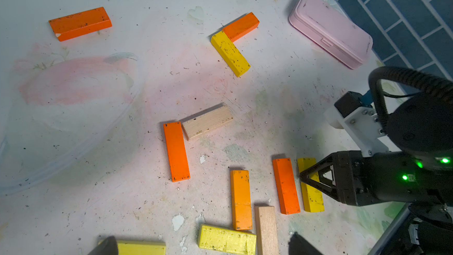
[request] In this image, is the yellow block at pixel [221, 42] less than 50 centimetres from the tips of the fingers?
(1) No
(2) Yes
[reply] (2) Yes
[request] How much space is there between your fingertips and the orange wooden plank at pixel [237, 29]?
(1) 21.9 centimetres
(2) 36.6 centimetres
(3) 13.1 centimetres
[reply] (2) 36.6 centimetres
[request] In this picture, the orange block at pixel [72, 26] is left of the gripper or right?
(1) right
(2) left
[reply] (2) left
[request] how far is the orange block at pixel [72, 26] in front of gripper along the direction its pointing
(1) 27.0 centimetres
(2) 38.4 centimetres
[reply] (1) 27.0 centimetres
